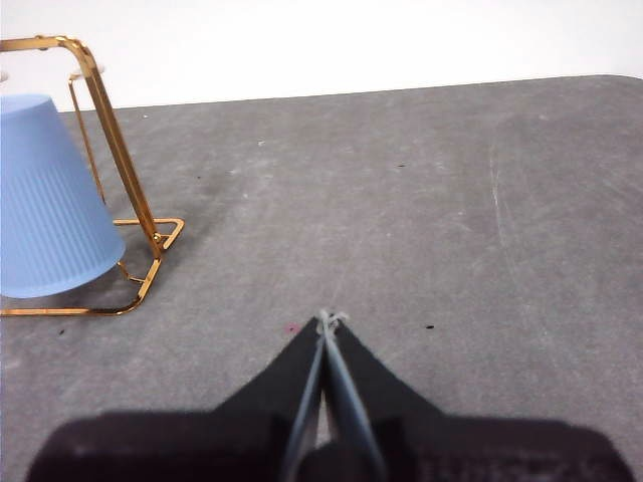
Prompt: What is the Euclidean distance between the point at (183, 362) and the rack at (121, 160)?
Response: Approximately 0.149 m.

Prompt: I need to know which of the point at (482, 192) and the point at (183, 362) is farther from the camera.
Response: The point at (482, 192) sits farther back.

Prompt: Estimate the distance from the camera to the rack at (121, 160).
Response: It's 0.320 m away.

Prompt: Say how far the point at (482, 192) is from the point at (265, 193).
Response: Around 0.209 m.

